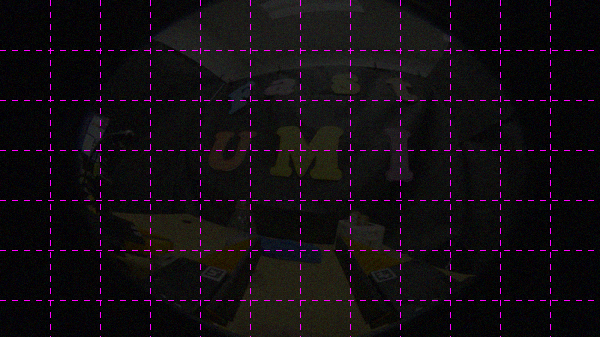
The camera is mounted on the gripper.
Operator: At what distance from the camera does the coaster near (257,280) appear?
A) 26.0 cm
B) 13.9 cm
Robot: A)
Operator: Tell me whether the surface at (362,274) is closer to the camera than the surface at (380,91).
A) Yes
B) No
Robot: A)
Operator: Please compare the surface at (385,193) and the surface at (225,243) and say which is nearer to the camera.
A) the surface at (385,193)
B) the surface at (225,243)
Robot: B)
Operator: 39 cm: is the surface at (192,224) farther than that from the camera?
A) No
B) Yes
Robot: B)
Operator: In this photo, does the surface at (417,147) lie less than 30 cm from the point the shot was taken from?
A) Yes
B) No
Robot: B)
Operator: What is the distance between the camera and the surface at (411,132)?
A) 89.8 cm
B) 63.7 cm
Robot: B)
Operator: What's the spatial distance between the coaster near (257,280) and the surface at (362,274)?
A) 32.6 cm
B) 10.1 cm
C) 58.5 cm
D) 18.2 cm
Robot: A)
